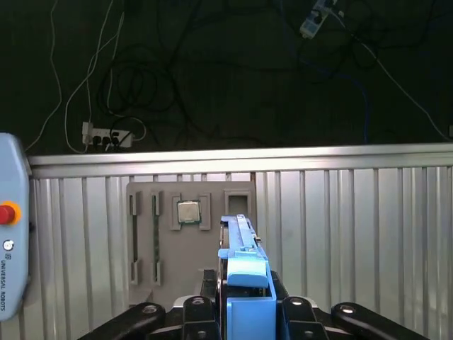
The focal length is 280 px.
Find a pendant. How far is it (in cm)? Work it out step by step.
Position in the image: (10, 234)
Opposite edges: (14, 137), (14, 314)
Apparent size = 314 − 137 = 177 px
Actual size ≈ 28.0 cm
Distance from the camera = focal length × actual size / apparent size = 280 × 28.0 / 177 = 44.3 cm
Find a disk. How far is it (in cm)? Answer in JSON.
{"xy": [241, 241], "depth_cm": 16.1}
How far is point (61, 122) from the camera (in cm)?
130.7
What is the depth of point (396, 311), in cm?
45.7
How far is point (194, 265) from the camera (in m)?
0.45
